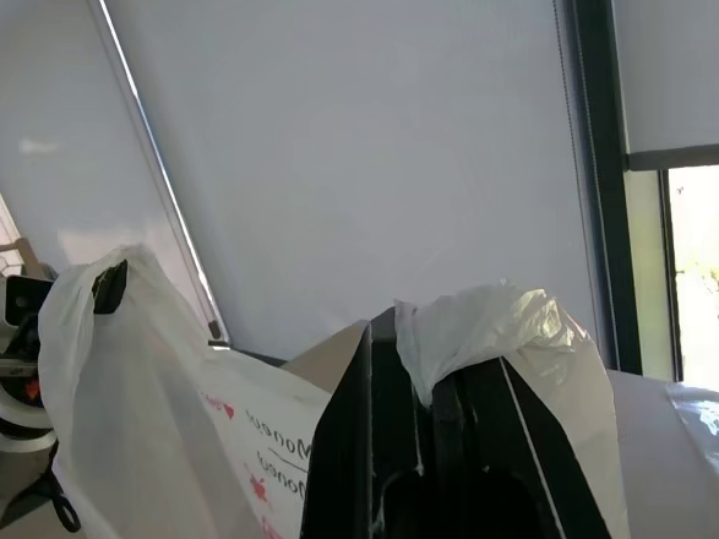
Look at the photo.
Q1. Which is closer to the camera if you compare the bag at column 493, row 322 and the point at column 637, row 294?
[A] the bag at column 493, row 322 [B] the point at column 637, row 294
A1. [A] the bag at column 493, row 322

Q2. How far is the point at column 646, row 164 from me, looking through this camera?
[A] 1889 mm [B] 737 mm [C] 1180 mm
A2. [B] 737 mm

Q3. In terms of depth, which comes first from the camera: the point at column 616, row 265 or the point at column 510, row 293?
[A] the point at column 510, row 293 [B] the point at column 616, row 265
A3. [A] the point at column 510, row 293

